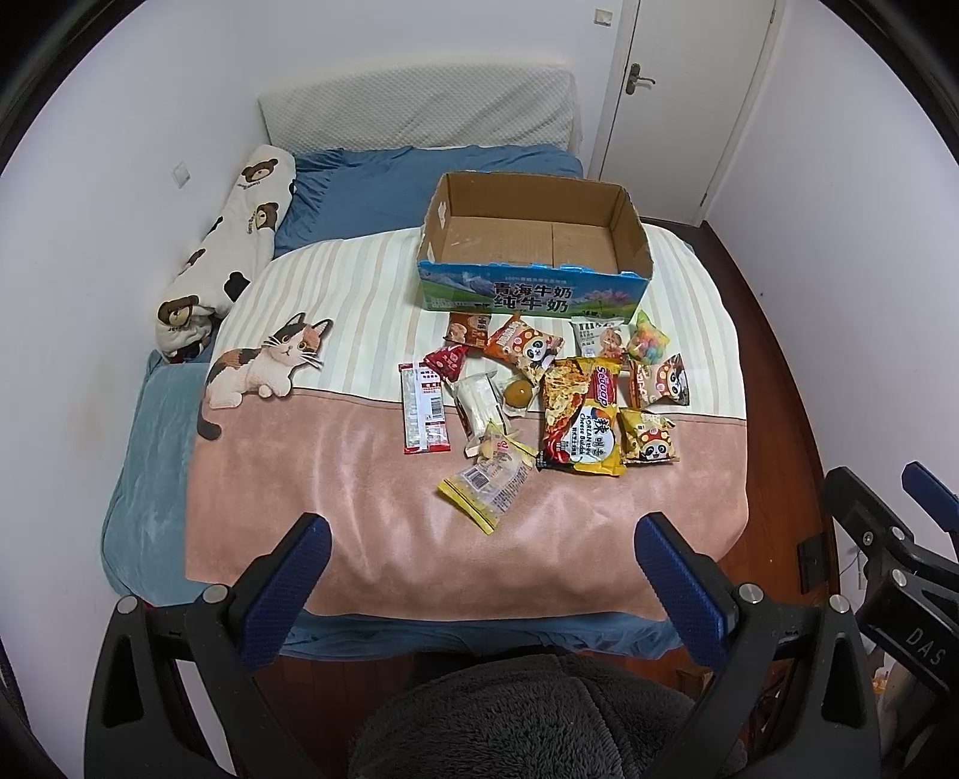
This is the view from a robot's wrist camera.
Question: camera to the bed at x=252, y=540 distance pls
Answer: The distance between the lens and the bed at x=252, y=540 is 36.2 cm.

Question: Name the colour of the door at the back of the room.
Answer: The door is white.

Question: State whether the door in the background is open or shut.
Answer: It's shut.

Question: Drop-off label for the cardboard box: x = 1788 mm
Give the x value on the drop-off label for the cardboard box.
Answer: The drop-off label gives x as 1788 mm.

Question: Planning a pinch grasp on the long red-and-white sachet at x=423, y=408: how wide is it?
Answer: A gripper closing on the long red-and-white sachet at x=423, y=408 needs an opening of about 4.7 cm.

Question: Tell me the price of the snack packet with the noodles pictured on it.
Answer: Can't tell from the photo.

